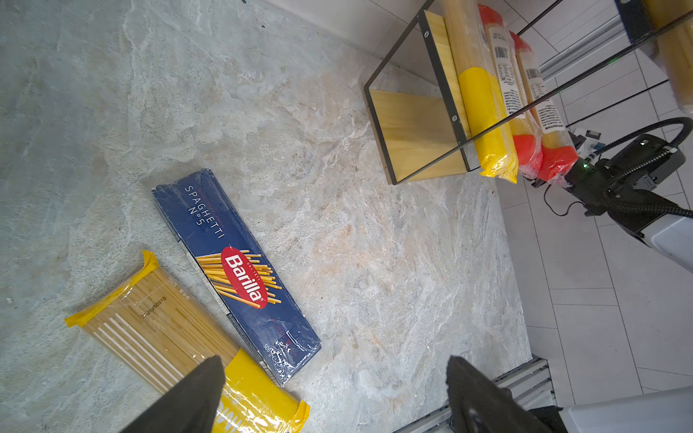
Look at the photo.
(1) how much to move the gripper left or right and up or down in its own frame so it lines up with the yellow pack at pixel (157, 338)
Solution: left: 0.191 m; down: 0.128 m
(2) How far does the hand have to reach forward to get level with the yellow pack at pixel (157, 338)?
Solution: 0.117 m
